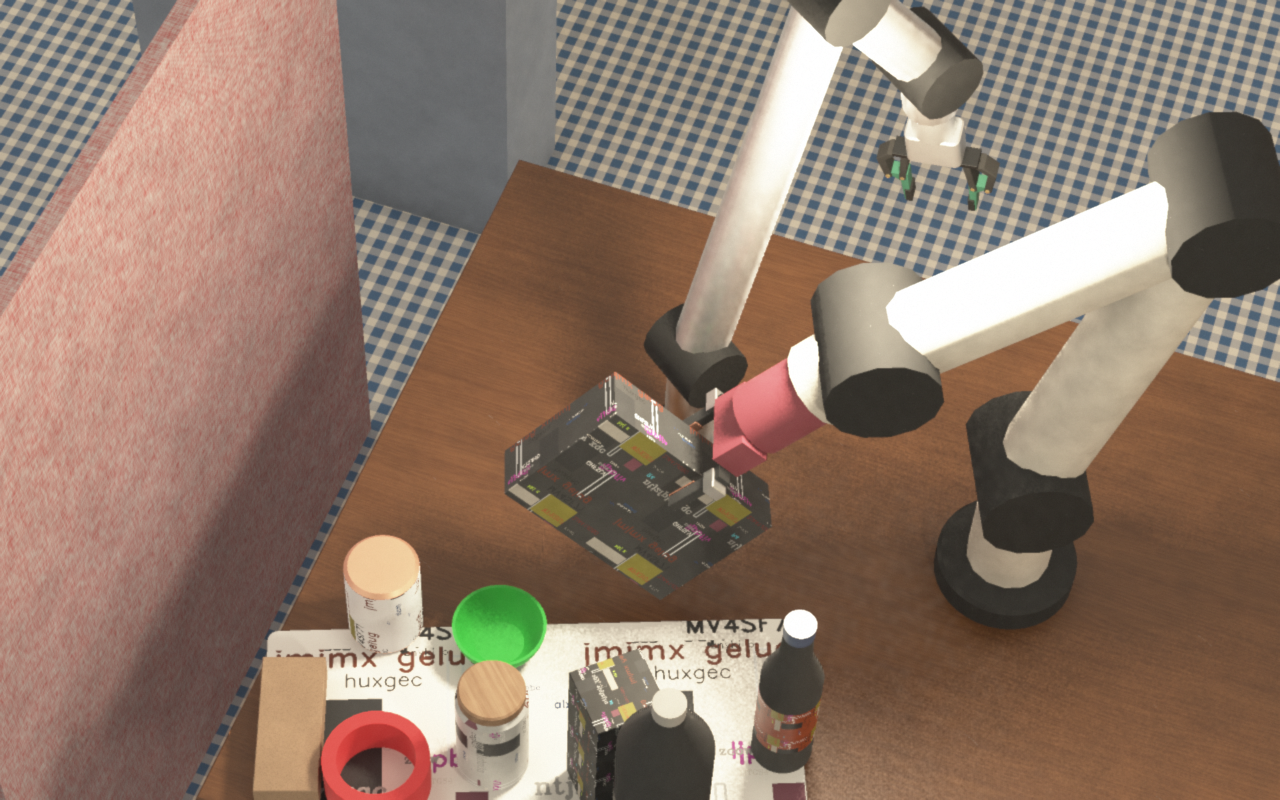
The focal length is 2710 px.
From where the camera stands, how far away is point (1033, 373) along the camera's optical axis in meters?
2.932

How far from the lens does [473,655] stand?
2.689 m

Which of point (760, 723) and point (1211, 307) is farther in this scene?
point (1211, 307)

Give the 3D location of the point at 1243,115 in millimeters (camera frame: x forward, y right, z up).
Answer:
(2311, 515, 243)

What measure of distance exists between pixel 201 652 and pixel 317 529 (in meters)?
0.366

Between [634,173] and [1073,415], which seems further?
[634,173]

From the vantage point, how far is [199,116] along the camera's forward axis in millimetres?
2698

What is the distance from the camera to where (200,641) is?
321.0 centimetres

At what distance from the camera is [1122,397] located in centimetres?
246.9

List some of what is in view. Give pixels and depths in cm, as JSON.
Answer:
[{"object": "jar", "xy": [492, 725], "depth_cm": 251.0}]

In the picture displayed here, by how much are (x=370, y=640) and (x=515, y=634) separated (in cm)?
14.6

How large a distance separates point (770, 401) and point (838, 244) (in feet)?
4.663

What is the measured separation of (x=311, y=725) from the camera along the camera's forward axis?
2613 mm

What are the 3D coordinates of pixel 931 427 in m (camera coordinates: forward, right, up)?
(2.885, 0.310, -0.029)

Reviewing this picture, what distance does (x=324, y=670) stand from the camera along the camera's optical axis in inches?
104.30

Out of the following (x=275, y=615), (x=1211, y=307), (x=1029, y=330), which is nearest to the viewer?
(x=1029, y=330)

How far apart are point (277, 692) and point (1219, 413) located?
104.8 centimetres

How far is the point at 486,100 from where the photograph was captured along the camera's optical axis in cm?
362.6
